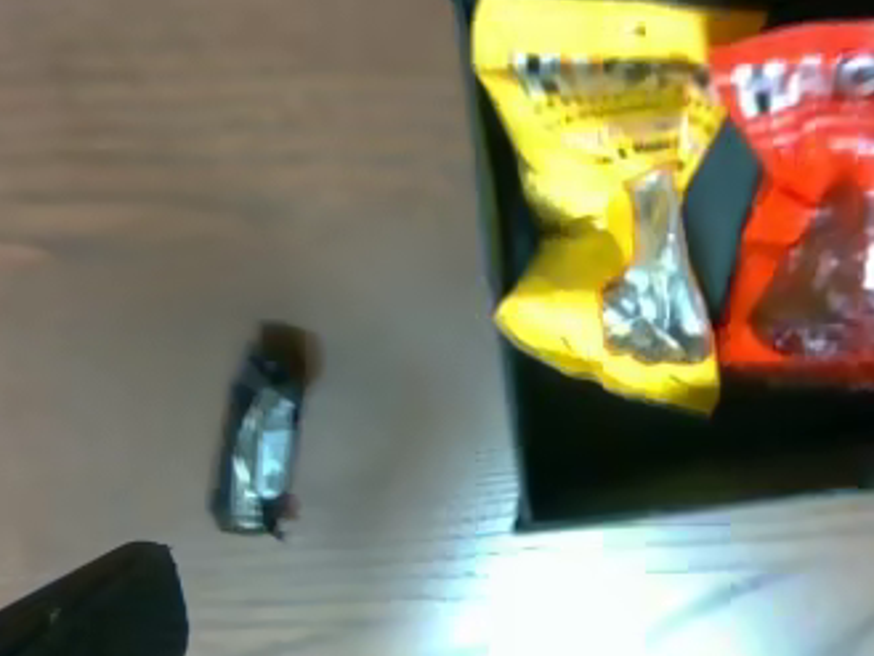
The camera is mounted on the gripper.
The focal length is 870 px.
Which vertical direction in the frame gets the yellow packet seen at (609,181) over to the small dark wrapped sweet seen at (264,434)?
down

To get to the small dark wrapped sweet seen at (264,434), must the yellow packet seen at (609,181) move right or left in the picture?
left

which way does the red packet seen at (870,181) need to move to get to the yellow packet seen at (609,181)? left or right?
left

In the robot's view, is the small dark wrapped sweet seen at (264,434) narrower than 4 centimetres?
yes

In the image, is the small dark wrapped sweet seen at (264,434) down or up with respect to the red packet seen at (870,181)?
down

